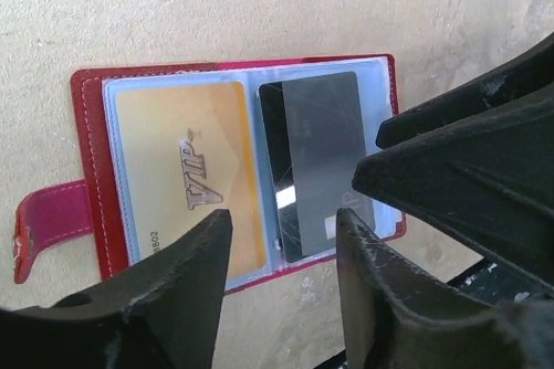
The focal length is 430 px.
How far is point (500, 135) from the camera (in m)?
0.133
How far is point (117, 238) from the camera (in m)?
0.171
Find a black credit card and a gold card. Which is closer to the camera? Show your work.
Black credit card: pixel (312, 115), depth ≈ 20.7 cm
Gold card: pixel (186, 139), depth ≈ 18.3 cm
Depths: 18.3 < 20.7
Answer: gold card
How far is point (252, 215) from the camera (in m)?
0.196
